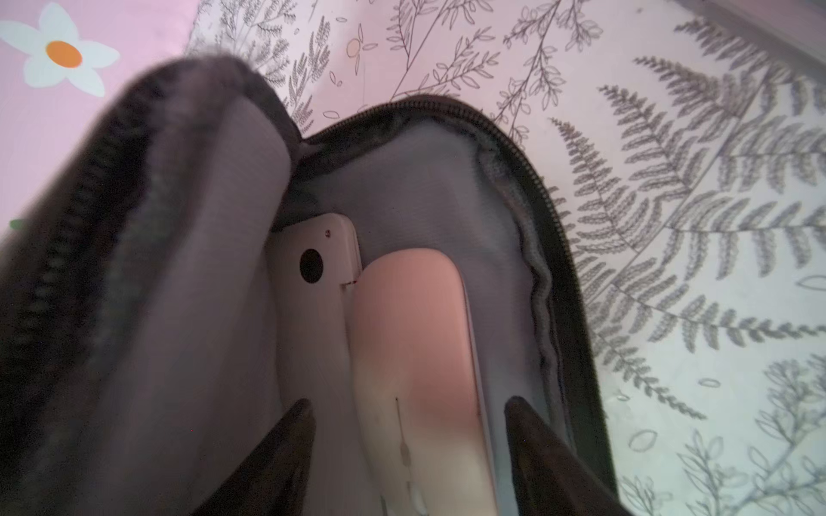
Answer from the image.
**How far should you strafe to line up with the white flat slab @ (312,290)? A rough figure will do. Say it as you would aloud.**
Five centimetres to the left.

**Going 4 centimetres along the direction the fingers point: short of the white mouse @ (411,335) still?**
No.

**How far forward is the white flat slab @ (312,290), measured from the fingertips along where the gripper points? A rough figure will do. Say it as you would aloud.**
Six centimetres.

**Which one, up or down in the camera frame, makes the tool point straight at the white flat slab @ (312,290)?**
Up.

